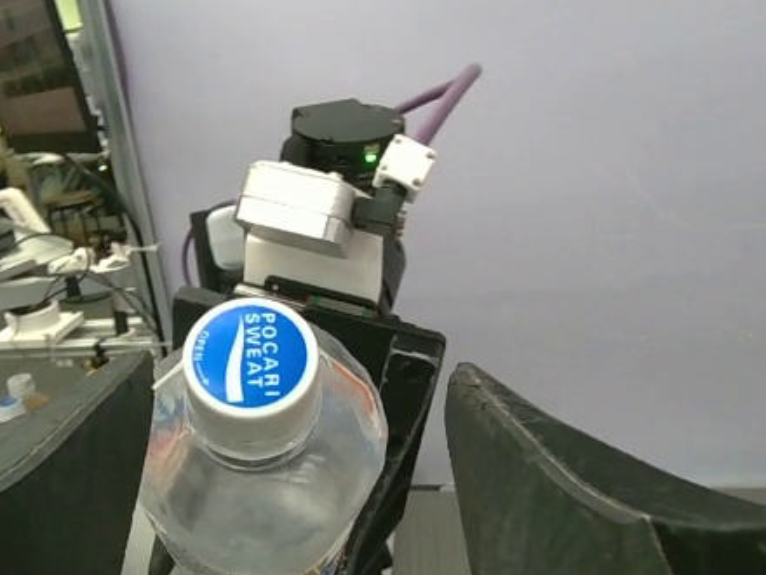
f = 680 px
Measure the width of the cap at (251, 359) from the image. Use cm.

~2.8cm

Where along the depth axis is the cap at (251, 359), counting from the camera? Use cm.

~14.4cm

